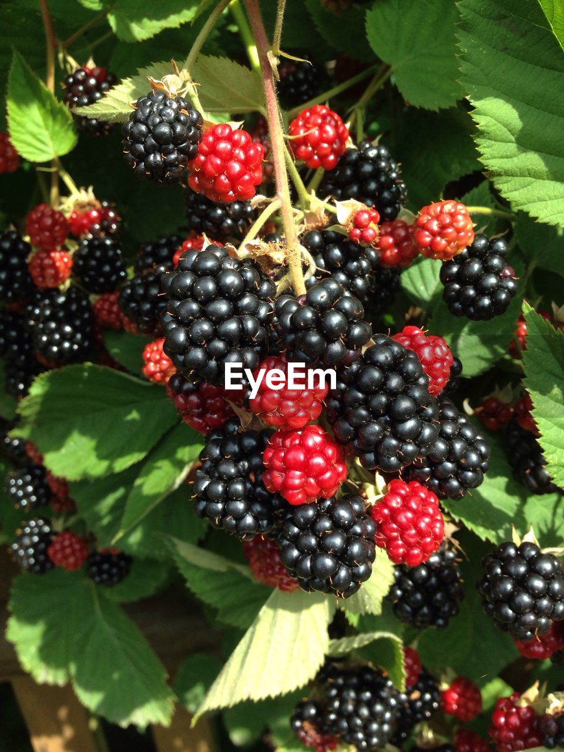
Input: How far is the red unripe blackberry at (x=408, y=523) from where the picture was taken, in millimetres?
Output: 183 millimeters
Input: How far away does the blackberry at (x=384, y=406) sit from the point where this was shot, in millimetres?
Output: 169 millimeters
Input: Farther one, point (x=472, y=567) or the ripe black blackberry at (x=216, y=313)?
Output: point (x=472, y=567)
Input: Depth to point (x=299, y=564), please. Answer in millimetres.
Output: 180 millimeters
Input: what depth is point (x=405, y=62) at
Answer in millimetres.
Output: 240 millimeters
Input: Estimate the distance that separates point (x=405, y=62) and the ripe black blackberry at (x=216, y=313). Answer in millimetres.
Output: 112 millimeters
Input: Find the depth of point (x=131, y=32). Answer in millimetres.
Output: 230 millimeters
